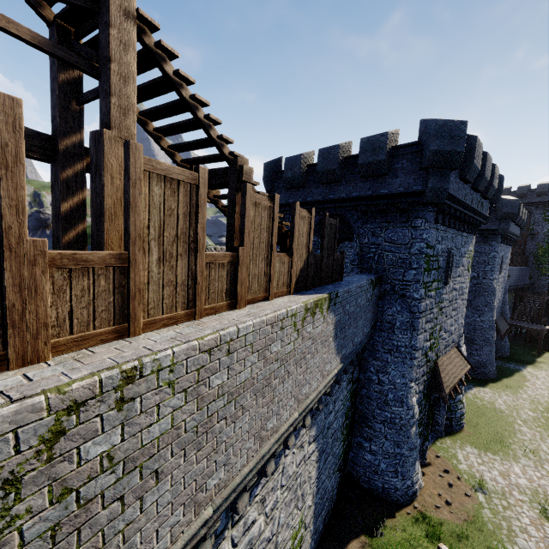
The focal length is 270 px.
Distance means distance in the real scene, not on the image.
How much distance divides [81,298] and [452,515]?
57.6 feet

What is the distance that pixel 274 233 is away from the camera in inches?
223

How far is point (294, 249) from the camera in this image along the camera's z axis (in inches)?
257

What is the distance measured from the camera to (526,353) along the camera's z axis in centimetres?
3303

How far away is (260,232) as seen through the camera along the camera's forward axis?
5.33 metres

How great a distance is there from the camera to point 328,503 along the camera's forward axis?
11.3 meters

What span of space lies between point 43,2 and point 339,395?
12.7m

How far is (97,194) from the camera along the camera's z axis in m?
3.54

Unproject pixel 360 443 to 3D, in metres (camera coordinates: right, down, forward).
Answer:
(4.27, 8.40, 13.61)

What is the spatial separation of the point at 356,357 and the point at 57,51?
13254mm

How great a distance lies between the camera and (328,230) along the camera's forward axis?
8547mm

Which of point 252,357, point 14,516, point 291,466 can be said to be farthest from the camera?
point 291,466

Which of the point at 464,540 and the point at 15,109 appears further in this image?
the point at 464,540

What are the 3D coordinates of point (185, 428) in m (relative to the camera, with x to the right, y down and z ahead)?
(-1.06, 1.85, 3.29)

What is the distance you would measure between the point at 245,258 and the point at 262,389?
2.32 meters

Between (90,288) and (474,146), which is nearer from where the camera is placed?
(90,288)

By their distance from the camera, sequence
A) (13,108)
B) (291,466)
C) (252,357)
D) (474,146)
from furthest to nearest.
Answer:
(474,146) → (291,466) → (252,357) → (13,108)

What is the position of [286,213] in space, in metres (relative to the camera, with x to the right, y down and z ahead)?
(0.82, -4.06, 18.17)

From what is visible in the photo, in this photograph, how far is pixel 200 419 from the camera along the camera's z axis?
3.49 metres

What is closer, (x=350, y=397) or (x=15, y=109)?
(x=15, y=109)

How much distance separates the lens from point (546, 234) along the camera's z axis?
141 feet

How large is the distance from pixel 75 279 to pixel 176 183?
1672 millimetres

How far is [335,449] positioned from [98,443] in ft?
37.8
